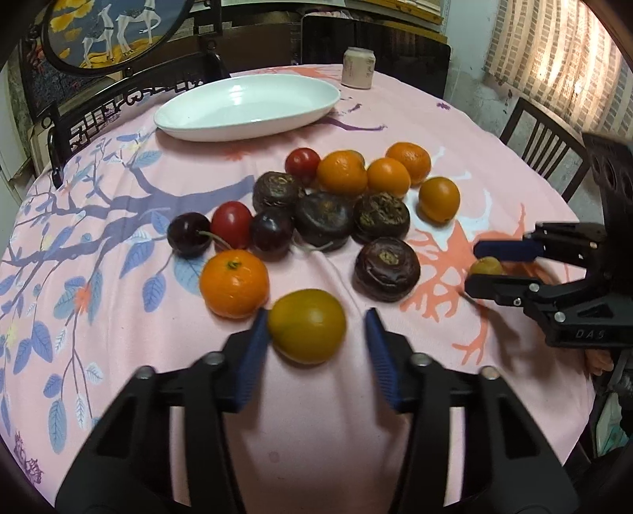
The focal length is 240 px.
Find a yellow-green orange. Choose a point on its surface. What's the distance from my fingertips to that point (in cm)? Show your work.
Where the fingertips would meet: pixel (316, 314), depth ≈ 13.1 cm
Yellow-green orange: pixel (307, 326), depth ≈ 9.8 cm
Ahead = object depth − fingertip depth = 9.8 − 13.1 = -3.3 cm
Right of the fingertips ≈ -0.4 cm
Down from the fingertips ≈ -0.3 cm
Distance = √(ahead² + right² + down²) = √((-3.3)² + (-0.4)² + (-0.3)²) = 3.3 cm
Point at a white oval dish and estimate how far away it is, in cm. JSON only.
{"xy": [247, 106], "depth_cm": 30.0}
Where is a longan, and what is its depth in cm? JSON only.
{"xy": [486, 266], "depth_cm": 13.7}
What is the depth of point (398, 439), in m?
0.089
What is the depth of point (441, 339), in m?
0.124
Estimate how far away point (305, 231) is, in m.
0.148
